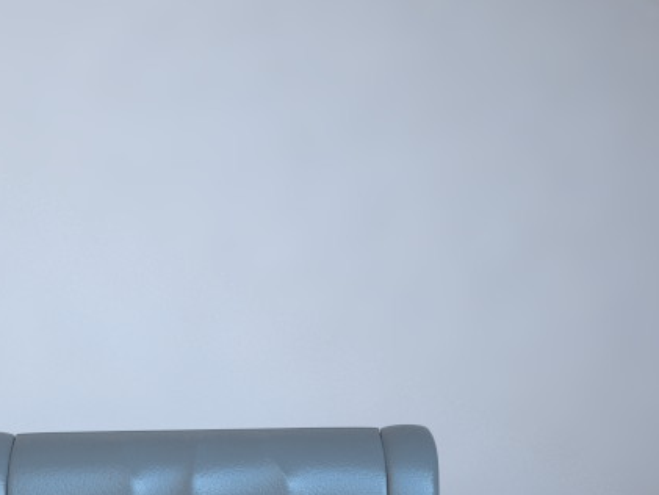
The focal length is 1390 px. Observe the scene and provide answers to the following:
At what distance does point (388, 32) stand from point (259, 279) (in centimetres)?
87

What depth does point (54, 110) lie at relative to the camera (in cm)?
425

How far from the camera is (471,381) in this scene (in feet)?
15.0

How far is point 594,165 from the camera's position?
4.44m

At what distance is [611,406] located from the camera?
4.63m

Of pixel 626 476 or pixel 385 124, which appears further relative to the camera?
pixel 626 476

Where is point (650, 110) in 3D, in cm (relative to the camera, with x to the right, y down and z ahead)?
(100, -42, 441)

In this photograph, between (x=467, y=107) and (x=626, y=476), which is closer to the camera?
(x=467, y=107)

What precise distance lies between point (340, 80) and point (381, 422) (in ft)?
3.70

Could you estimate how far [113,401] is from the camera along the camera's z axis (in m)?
4.49

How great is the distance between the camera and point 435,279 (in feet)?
14.7

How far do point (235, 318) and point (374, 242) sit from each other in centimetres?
51

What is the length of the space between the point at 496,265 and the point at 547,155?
1.24 feet

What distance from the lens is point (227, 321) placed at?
4.45m

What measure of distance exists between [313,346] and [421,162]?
0.69 meters

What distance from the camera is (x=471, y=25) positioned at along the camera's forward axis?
169 inches

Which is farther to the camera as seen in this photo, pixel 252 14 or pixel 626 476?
pixel 626 476

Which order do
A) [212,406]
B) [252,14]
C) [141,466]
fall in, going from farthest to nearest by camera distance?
[212,406]
[252,14]
[141,466]

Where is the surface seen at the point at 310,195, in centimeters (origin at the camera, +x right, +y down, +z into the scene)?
(-6, -16, 438)

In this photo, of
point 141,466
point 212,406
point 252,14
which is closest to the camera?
point 141,466

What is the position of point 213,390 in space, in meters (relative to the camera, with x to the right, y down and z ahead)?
(-0.38, 0.47, 4.51)

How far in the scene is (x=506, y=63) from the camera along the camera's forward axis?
4337mm

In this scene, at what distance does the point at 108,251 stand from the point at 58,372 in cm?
44
